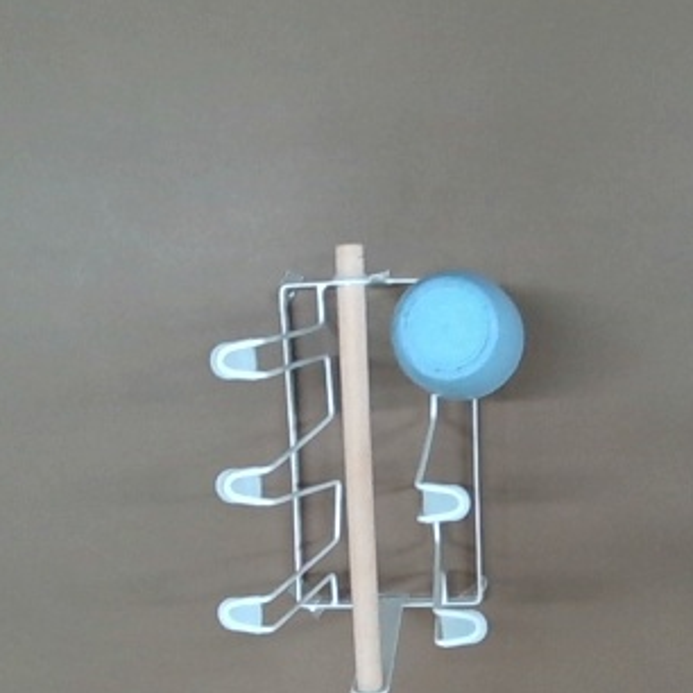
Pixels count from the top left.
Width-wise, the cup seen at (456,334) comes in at 7.3 centimetres.
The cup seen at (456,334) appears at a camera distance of 44.6 centimetres.
